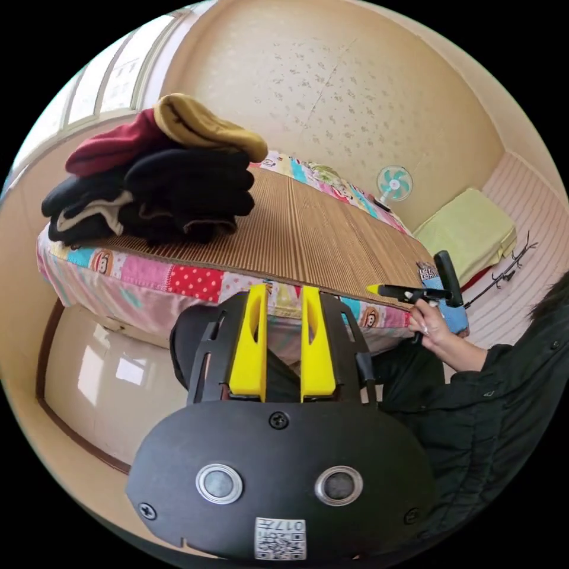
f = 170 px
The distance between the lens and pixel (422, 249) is 1.142 meters.
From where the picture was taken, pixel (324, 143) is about 1.265 meters away.
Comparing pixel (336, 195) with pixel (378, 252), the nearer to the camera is pixel (378, 252).
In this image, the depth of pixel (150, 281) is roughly 0.284 meters.
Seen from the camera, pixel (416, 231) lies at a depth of 2.020 meters.
